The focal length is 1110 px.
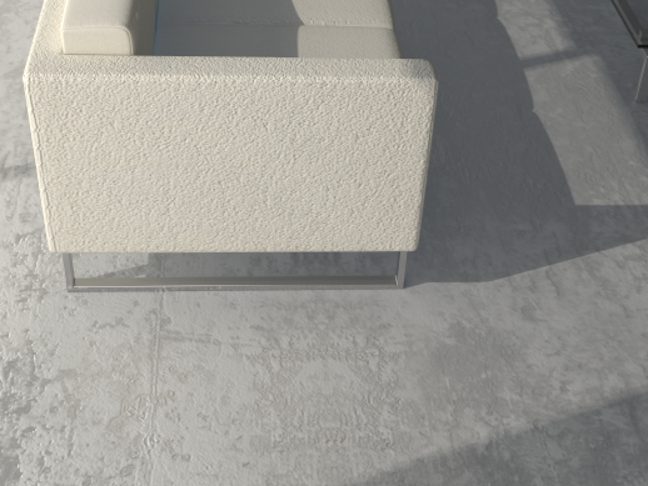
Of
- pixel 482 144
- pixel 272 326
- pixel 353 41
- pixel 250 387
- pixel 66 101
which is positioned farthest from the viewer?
pixel 482 144

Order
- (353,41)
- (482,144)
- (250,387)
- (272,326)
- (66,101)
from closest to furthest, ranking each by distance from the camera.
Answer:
(66,101), (250,387), (272,326), (353,41), (482,144)

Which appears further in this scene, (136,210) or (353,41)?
(353,41)

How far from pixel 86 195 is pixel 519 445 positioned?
3.36 feet

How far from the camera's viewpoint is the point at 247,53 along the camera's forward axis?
265 centimetres

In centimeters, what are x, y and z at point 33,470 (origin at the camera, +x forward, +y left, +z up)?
(213, 56, -44)

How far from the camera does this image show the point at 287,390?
2318mm

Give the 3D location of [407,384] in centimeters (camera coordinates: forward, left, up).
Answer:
(235, -18, -30)

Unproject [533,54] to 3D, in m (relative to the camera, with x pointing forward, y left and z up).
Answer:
(3.51, -0.66, 0.59)

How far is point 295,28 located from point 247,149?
2.06ft

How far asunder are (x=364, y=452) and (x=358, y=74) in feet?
2.45

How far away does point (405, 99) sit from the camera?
221 centimetres

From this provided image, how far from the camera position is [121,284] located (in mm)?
2537

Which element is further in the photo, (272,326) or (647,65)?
(647,65)

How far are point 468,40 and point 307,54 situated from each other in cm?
105

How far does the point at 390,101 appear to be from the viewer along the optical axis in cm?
221

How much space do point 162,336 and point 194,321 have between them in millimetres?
84

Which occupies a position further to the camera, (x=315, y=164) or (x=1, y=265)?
(x=1, y=265)

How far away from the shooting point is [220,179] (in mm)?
2298

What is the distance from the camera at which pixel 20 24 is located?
11.5ft

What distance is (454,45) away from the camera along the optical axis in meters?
3.53

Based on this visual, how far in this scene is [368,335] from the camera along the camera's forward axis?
2.46 metres

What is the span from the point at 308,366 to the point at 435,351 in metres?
0.29
